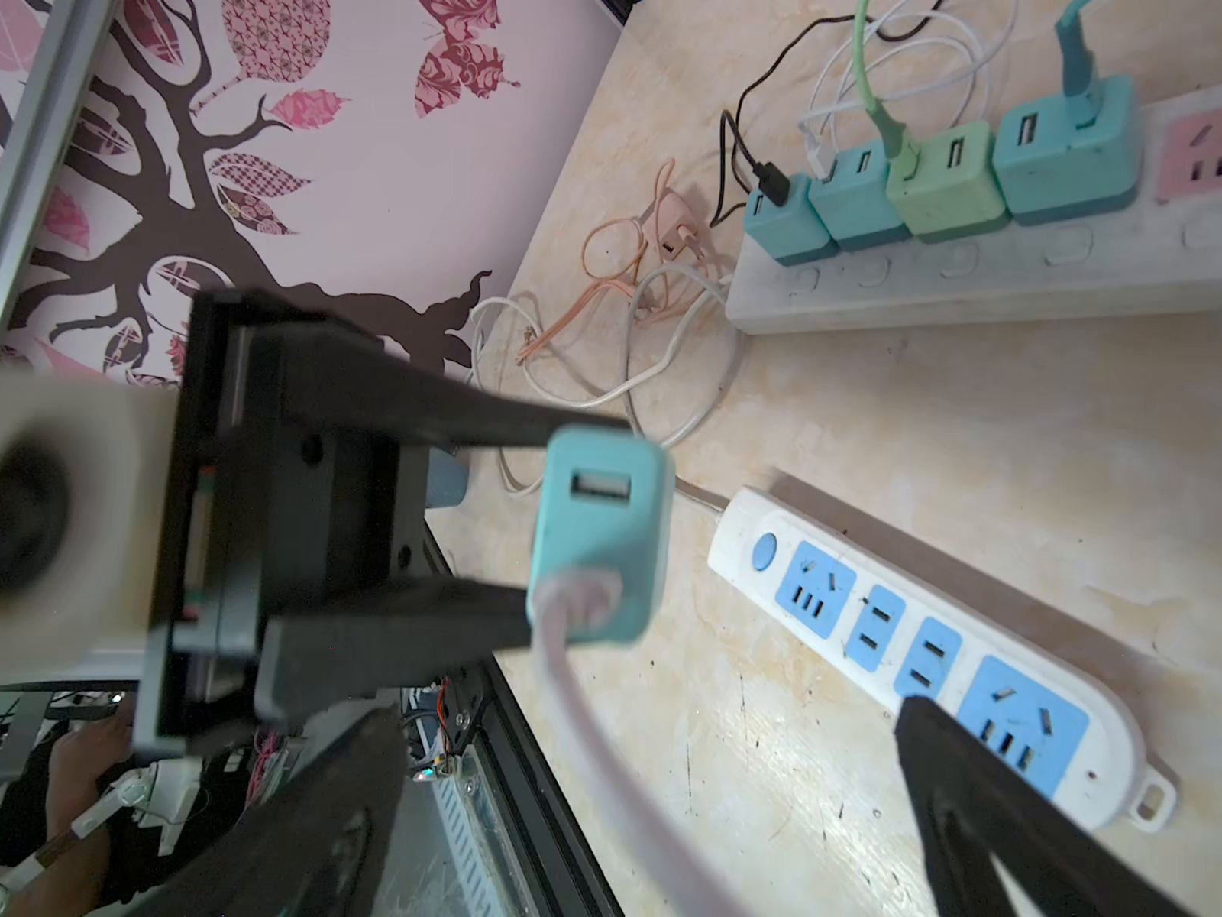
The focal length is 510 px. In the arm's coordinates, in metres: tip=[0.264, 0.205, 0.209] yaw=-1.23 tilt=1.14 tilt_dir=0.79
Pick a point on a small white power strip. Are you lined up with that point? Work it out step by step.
Small white power strip: pixel (928, 635)
Going straight down, the gripper lands at: (958, 728)
Offset right in the picture ≈ 0.005 m, after correcting for the viewing angle (in raw pixels, the point is left of the landing spot)
Offset up in the picture ≈ 0.032 m
Picture right, in the arm's axes = (cos(yaw), sin(yaw)) = (cos(-1.23), sin(-1.23)) = (0.334, -0.942)
Picture up, in the arm's axes = (-sin(yaw), cos(yaw)) = (0.942, 0.334)
Move = offset right × picture right + offset up × picture up = 0.005 × (0.334, -0.942) + 0.032 × (0.942, 0.334) = (0.032, 0.006) m
New position = tip + move = (0.264, 0.205) + (0.032, 0.006) = (0.296, 0.211) m
Length of the move = √(0.032² + 0.006²) = 0.033 m
Lined up (within 0.02 m)? 0.033 ≥ 0.02, so no
